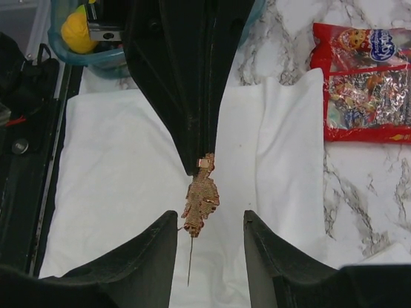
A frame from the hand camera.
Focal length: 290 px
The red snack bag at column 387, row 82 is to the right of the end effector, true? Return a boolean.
True
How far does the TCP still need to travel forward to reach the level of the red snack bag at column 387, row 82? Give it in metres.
0.294 metres
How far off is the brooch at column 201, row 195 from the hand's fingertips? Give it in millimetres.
14 millimetres
